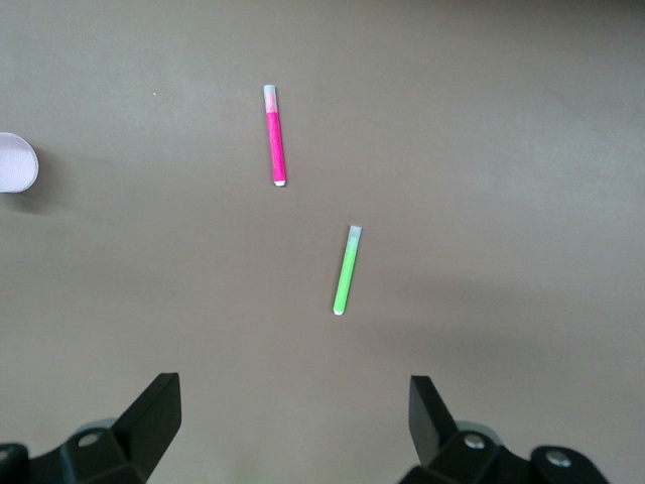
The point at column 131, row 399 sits 60.5 cm from the camera.
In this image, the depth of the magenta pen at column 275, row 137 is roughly 53.0 cm.
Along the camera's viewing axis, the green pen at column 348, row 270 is 55.9 cm out.
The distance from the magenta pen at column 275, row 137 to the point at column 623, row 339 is 59.4 cm.
